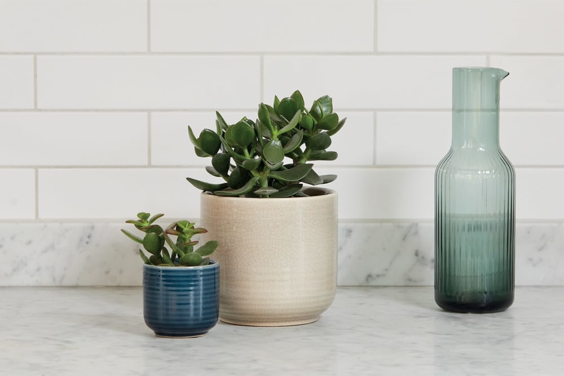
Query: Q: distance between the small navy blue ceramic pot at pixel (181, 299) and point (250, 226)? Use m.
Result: 0.105 m.
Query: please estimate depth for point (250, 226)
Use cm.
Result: 110.9 cm.
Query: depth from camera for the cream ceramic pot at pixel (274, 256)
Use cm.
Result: 111.0 cm.
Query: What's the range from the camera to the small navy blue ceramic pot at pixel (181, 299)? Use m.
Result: 1.068 m.
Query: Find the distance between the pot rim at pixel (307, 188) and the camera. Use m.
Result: 1.193 m.
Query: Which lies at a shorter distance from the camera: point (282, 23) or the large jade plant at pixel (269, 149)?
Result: The large jade plant at pixel (269, 149).
